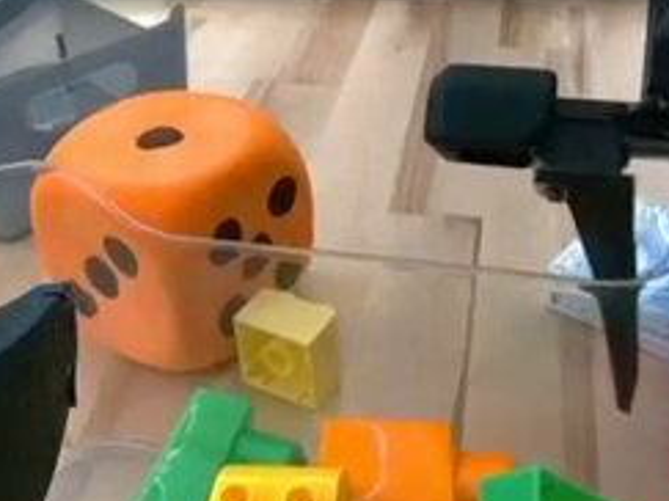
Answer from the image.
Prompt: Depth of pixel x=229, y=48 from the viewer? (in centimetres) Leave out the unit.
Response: 57.9

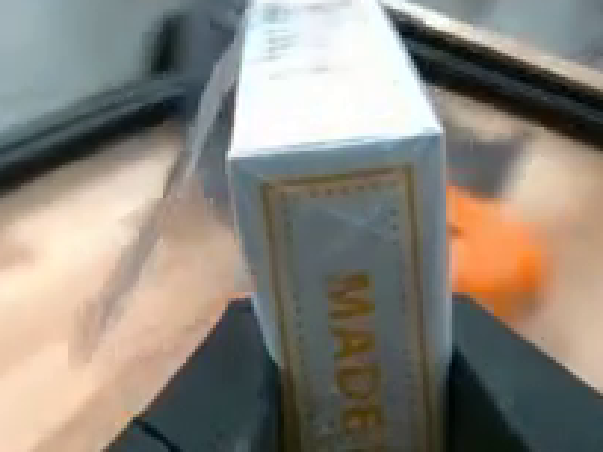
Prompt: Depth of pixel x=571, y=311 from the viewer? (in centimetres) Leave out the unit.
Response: 50.3

